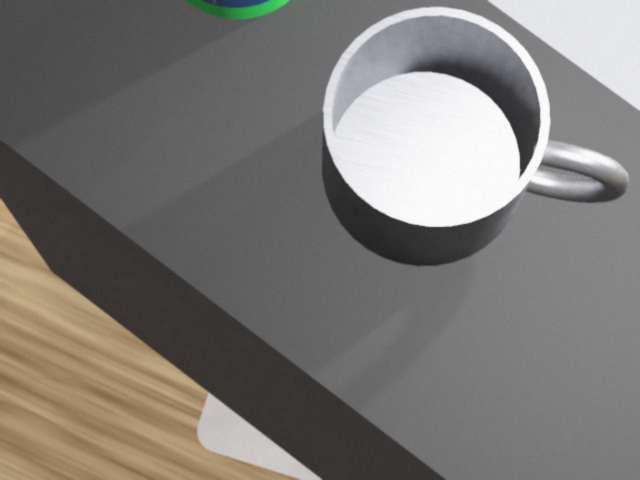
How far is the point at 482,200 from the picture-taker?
79.4 centimetres

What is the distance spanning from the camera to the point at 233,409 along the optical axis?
1219 millimetres

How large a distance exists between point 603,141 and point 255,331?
0.164 meters

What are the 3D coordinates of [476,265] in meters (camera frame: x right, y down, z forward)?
(0.064, 0.010, 0.793)

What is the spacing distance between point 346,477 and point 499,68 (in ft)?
1.269

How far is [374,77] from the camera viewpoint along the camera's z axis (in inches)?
31.13

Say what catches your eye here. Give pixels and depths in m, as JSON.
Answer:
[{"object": "mug", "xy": [444, 138], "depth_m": 0.799}]

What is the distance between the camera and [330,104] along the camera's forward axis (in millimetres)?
723

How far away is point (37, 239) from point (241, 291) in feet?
1.129

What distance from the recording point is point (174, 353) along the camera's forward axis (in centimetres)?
115.1

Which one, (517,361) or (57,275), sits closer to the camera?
(517,361)

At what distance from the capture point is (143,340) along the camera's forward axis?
122.9 cm

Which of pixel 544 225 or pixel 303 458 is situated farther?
pixel 303 458

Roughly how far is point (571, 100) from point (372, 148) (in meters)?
0.086

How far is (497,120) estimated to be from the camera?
0.801 m

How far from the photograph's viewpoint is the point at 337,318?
0.788m

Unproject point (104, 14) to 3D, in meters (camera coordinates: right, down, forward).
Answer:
(-0.090, -0.094, 0.813)
